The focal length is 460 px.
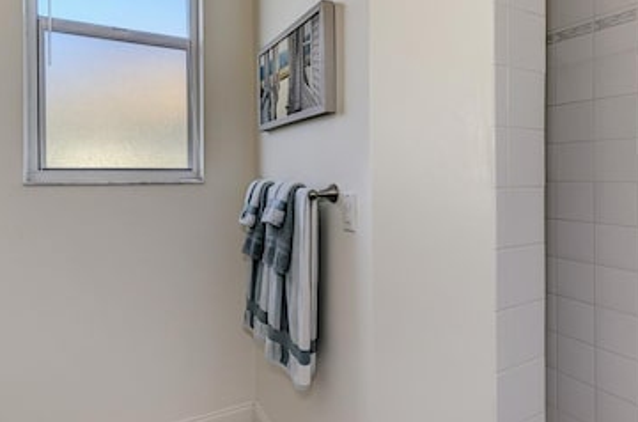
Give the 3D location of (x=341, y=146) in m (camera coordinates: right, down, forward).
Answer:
(0.07, -0.20, 1.34)

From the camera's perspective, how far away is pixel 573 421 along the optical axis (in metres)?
1.58

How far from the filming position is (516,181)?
37.0 inches

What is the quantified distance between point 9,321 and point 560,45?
87.1 inches

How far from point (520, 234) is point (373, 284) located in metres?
0.41

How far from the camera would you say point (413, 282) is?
44.7 inches

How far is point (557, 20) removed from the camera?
1.52 metres

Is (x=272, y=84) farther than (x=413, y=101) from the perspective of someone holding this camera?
Yes

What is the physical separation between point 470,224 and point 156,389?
5.24ft

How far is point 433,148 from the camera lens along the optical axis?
1059 mm

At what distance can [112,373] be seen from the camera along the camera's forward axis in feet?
6.38

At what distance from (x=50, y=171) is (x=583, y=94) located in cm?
195

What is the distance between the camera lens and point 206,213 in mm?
2038

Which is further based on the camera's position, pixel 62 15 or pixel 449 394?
pixel 62 15

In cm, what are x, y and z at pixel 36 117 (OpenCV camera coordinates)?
(-105, -36, 177)

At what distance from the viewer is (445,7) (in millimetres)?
993

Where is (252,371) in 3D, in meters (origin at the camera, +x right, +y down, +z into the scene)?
(-0.29, 0.72, 2.18)

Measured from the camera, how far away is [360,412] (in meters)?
1.30

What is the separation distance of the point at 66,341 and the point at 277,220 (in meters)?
1.03

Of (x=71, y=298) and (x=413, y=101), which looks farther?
(x=71, y=298)

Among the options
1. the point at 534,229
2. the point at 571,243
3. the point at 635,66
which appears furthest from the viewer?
the point at 571,243

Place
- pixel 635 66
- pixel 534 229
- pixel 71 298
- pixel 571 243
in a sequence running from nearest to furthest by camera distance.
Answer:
pixel 534 229 → pixel 635 66 → pixel 571 243 → pixel 71 298

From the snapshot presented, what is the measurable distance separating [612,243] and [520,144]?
28.9 inches
